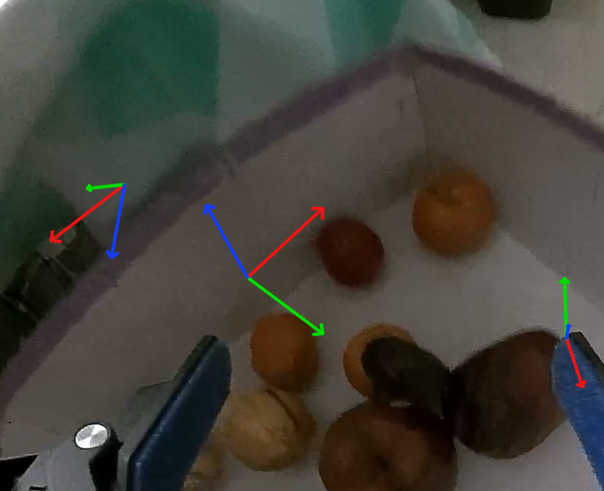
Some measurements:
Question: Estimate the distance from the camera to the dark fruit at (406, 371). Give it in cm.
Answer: 19.2cm

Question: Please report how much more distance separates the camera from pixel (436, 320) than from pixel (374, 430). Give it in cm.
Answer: 6.2cm

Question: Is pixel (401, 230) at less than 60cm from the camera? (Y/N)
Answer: Y

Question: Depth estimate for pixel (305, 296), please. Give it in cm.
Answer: 29.3cm

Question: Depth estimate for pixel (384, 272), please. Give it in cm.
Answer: 28.0cm

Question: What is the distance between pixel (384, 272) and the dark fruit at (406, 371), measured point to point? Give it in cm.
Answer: 9.6cm

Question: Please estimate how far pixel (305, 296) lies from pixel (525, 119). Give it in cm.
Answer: 17.0cm

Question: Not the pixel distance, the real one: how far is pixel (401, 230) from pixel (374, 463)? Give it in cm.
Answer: 14.8cm

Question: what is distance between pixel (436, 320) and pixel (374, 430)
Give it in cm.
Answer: 8.7cm

